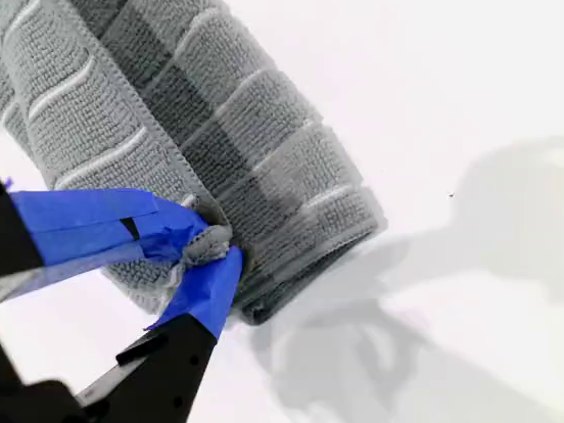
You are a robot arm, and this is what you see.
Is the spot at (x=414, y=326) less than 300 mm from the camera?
yes
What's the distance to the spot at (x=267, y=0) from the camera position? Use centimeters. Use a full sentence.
The camera is separated from the spot at (x=267, y=0) by 15.9 cm.
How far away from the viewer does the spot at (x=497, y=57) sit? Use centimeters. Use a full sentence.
The spot at (x=497, y=57) appears at a camera distance of 14.2 cm.
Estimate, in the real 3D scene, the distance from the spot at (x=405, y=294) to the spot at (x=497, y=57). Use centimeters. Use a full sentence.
Between the spot at (x=405, y=294) and the spot at (x=497, y=57), the distance is 8.7 cm.
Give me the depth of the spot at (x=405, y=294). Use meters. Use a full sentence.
The spot at (x=405, y=294) lies at roughly 0.174 m from the camera.
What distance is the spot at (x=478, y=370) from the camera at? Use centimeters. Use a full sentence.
Seen from the camera, the spot at (x=478, y=370) lies at a depth of 17.5 cm.
